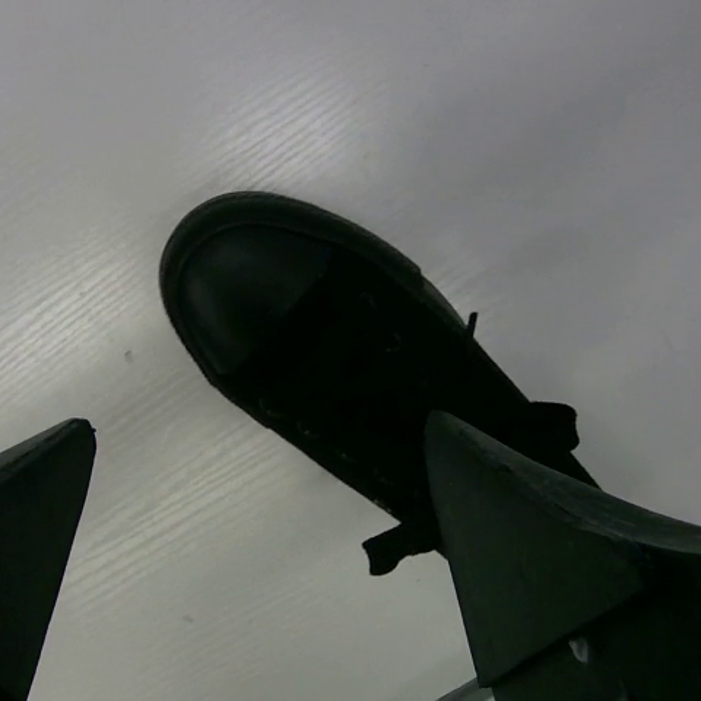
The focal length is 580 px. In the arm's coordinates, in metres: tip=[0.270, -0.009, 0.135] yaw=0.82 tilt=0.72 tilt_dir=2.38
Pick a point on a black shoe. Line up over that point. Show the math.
Black shoe: at (308, 320)
Going straight down, the gripper lands at: (263, 379)
Error right in the picture ~ 0.017 m
Error up in the picture ~ 0.023 m
Picture right, in the arm's axes = (cos(yaw), sin(yaw)) = (cos(0.82), sin(0.82)) = (0.682, 0.731)
Picture up, in the arm's axes = (-sin(yaw), cos(yaw)) = (-0.731, 0.682)
Move = error right * picture right + error up * picture up = 0.017 * (0.682, 0.731) + 0.023 * (-0.731, 0.682) = (-0.005, 0.028) m
Goal = tip + move = (0.270, -0.009) + (-0.005, 0.028) = (0.265, 0.019) m
Distance to move = sqrt((-0.005)**2 + 0.028**2) = 0.028 m
Lined up before moving (within 0.02 m)? 0.028 >= 0.02, so no
